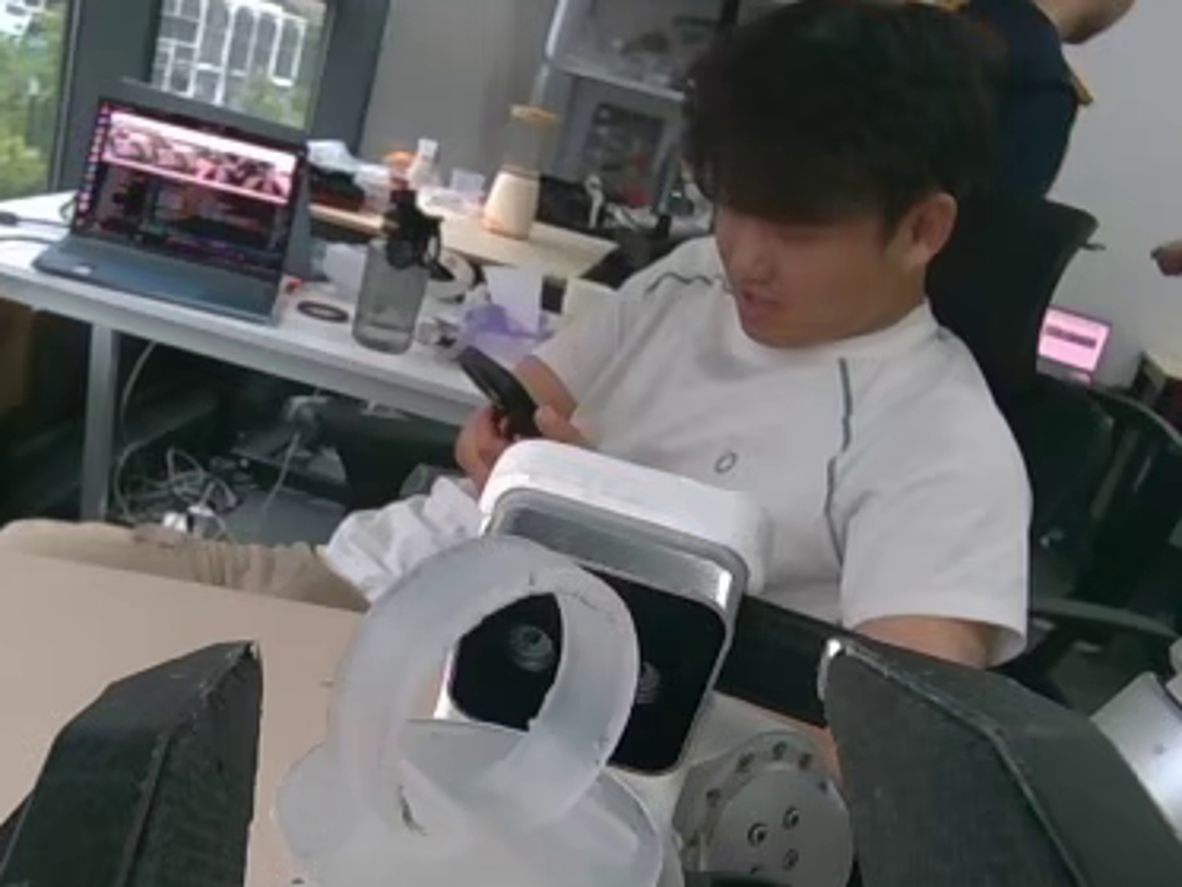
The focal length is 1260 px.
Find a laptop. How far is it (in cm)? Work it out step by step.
Position in the image: (185, 204)
Opposite edges: (83, 185), (290, 234)
Span in pixels = sqrt((290 - 83)**2 + (234 - 185)**2) = 213 px
Real span ~ 26.2 cm
Depth = focal length * real span / span in pixels = 1260 * 26.2 / 213 = 155.0 cm
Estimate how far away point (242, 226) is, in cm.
160.7
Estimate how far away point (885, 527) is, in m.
0.920
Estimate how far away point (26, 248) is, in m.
1.482
